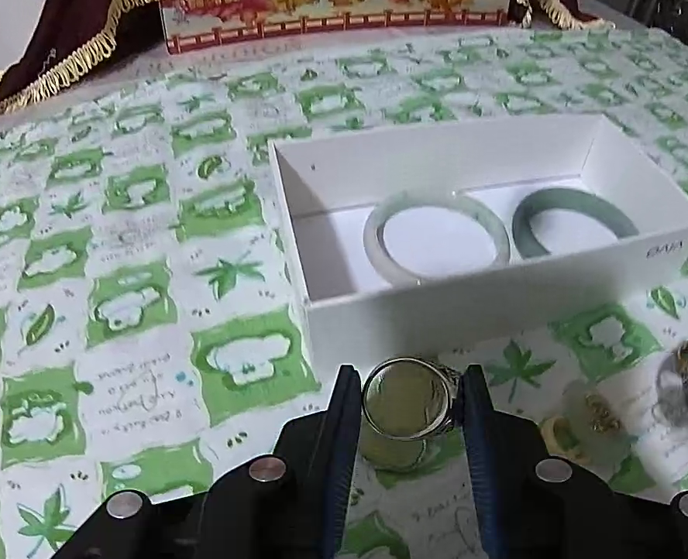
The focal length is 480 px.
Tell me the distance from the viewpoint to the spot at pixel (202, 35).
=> About 44.4 centimeters
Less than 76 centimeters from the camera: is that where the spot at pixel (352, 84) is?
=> Yep
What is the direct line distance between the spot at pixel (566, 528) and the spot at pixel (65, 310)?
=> About 21.5 centimeters
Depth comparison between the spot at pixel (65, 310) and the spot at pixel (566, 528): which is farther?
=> The spot at pixel (65, 310)
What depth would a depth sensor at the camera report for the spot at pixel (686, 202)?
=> About 18.1 centimeters
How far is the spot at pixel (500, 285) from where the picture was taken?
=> About 15.9 centimeters
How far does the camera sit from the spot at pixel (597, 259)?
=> About 16.4 centimeters
